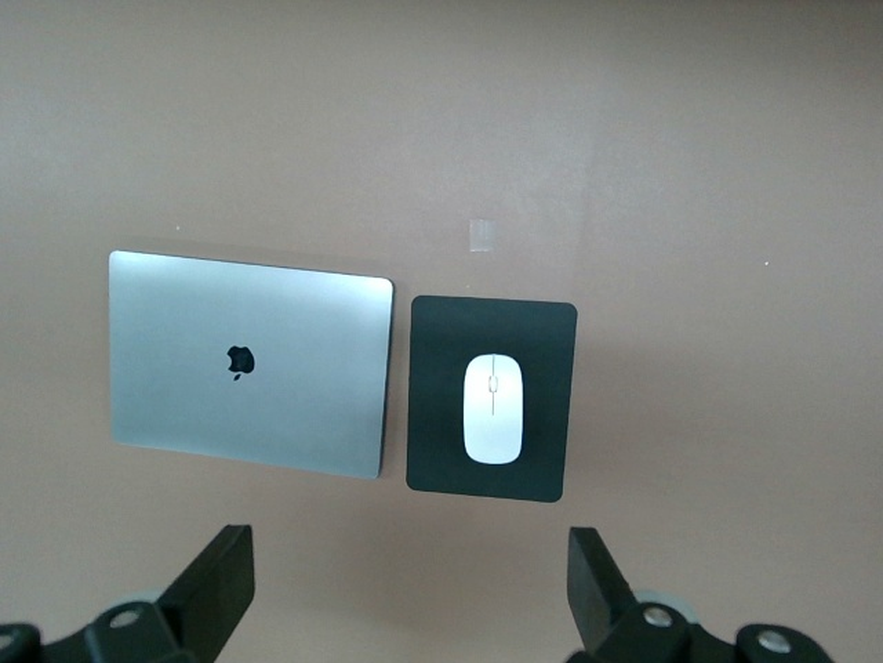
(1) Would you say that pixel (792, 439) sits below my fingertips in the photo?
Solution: No.
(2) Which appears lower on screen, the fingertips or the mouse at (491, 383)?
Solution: The fingertips.
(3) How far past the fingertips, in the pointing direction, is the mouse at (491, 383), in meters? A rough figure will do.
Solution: Approx. 0.37 m.
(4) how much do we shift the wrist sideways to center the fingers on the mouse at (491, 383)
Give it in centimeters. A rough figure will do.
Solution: 6 cm right.
